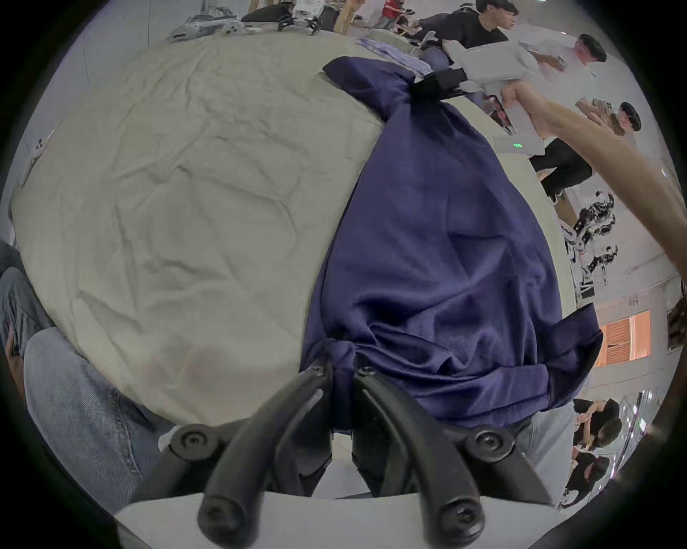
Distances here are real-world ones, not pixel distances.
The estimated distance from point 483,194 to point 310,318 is 25.8 centimetres.
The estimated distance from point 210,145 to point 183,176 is 4.1 centimetres.
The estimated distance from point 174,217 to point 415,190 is 21.0 centimetres.
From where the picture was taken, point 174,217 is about 10.8 centimetres away.
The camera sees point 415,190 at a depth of 18.4 centimetres.
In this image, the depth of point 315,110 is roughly 18.2 centimetres.
